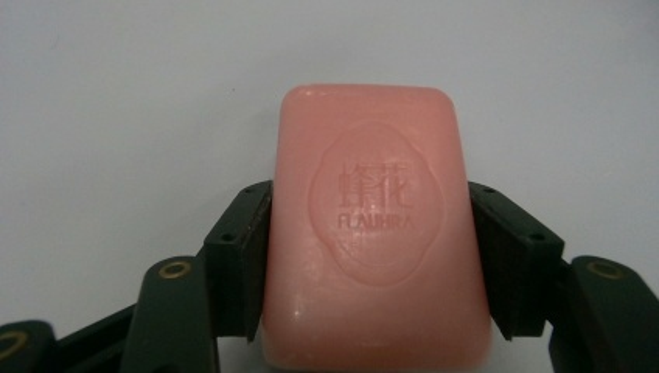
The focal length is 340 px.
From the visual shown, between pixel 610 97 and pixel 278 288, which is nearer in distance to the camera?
pixel 278 288

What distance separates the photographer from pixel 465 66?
139 millimetres

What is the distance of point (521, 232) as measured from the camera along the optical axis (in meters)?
0.068

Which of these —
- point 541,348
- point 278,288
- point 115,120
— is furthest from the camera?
point 115,120

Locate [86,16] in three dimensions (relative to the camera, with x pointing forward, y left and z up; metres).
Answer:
(0.147, 0.107, 0.075)

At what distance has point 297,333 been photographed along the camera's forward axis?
0.218ft

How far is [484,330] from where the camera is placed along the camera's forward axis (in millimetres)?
71

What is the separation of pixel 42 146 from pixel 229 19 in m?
0.088

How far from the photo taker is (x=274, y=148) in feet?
0.400

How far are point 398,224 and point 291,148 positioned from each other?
0.099ft

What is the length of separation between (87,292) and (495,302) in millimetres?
113

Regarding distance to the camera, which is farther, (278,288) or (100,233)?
(100,233)

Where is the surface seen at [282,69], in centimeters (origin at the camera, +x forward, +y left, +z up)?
(13.7, 1.9, 4.8)

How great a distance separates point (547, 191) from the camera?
0.117 metres

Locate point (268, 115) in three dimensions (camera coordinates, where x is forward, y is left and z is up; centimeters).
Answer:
(12.8, 2.3, 2.7)

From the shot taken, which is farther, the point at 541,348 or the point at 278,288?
the point at 541,348

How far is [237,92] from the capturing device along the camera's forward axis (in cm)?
13.1

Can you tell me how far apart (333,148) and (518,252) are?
0.044m

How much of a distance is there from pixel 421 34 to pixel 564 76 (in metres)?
0.061

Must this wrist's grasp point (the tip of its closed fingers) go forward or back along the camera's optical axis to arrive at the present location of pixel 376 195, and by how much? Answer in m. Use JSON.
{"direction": "back", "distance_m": 0.039}

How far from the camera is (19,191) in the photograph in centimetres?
11.3

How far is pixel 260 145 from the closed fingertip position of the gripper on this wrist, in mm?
42

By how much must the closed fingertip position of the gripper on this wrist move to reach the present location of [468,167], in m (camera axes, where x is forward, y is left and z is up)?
(0.007, -0.040, 0.014)

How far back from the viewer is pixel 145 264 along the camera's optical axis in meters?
0.104

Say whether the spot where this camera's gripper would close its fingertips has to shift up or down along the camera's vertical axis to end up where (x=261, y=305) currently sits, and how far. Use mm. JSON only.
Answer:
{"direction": "down", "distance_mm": 19}

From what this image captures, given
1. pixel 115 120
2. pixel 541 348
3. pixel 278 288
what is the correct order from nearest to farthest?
pixel 278 288 < pixel 541 348 < pixel 115 120

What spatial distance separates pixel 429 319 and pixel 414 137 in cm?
4.1
